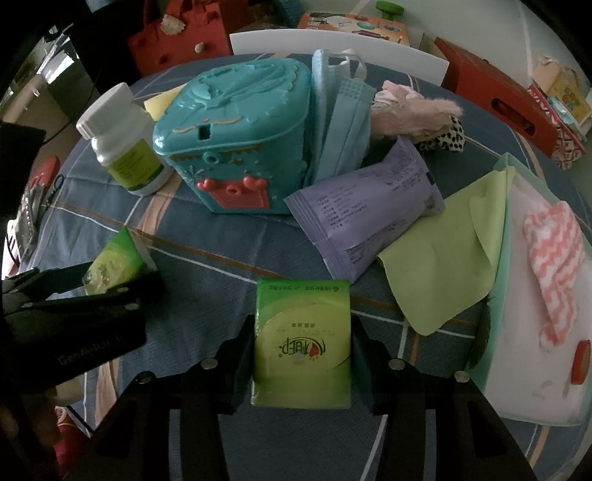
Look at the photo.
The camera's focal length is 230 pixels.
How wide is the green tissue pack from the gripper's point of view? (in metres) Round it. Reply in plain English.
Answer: My estimate is 0.04 metres.
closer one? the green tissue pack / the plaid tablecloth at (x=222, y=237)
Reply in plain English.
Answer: The green tissue pack, by the look of it.
